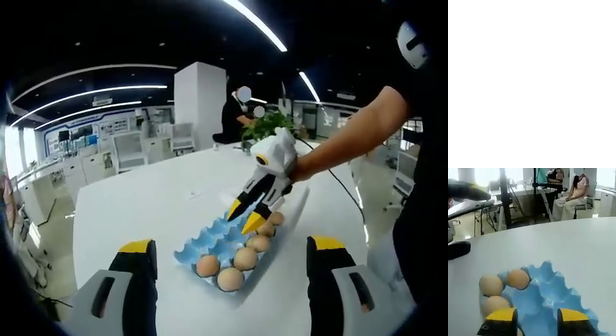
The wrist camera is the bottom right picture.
What's the range from the camera to the spot at pixel <598, 262>? 0.27 m
Please tell me the depth of the egg at pixel <518, 278> as seen from the camera. 0.19 m
Which one is farther, camera-wise: the spot at pixel <598, 180> or the spot at pixel <464, 176>? The spot at pixel <598, 180>
Between the spot at pixel <460, 243> and the spot at pixel <612, 177>, which is at greater depth? The spot at pixel <612, 177>
Please compute the straight-line distance between the spot at pixel <598, 180> and the egg at pixel <518, 278>. 5.51 m
Please tell me the depth of the spot at pixel <578, 278> as seen from the camera. 0.23 m
